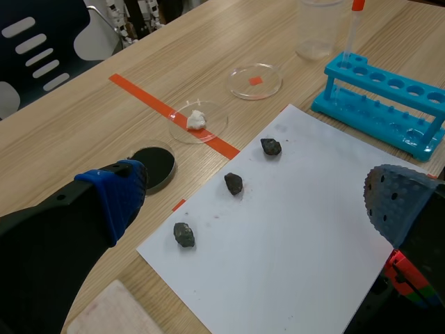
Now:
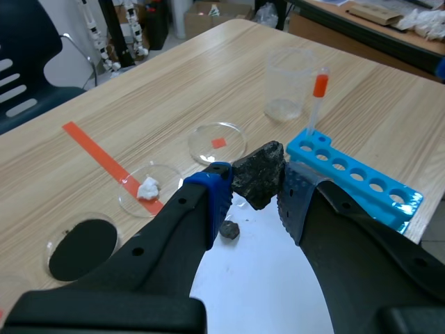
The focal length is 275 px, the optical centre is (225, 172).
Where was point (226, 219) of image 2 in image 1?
[269, 138]
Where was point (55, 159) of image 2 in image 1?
[107, 104]
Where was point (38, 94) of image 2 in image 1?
[70, 69]
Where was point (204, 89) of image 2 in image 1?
[236, 37]
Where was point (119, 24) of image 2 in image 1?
[137, 1]
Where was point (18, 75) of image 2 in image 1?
[51, 50]
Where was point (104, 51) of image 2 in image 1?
[123, 28]
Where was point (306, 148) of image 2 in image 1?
[343, 68]
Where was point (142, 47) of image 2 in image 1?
[160, 23]
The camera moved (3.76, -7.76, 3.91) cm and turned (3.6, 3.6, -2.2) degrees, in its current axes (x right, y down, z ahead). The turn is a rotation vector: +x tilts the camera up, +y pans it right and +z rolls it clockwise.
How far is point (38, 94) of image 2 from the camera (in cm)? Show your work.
In image 1: (70, 69)
Lens distortion: small
Without the rotation = (70, 69) rotated by (-3.6, -3.6, 2.2) degrees = (54, 79)
Parallax in x = 54 - 38 = 16 px
Pixels from centre = 54 - 225 = -171 px
Depth = (focal length × move right - pixels from centre × move ahead) / parallax = (275 × 3.76 - (-171) × 3.91) / 16 = (1034 - (-668.61)) / 16 = 1702.61 / 16 = 106.4 cm
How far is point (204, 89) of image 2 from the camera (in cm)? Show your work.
In image 1: (236, 37)
Lens distortion: small
Without the rotation = (236, 37) rotated by (-3.6, -3.6, 2.2) degrees = (223, 58)
Parallax in y = 58 - 89 = -31 px
Pixels from centre = 58 - 172 = -114 px
Depth = (focal length × move down - pixels from centre × move ahead) / parallax = (275 × (-7.76) - (-114) × 3.91) / (-31) = (-2134 - (-445.74)) / (-31) = -1688.26 / (-31) = 54.5 cm
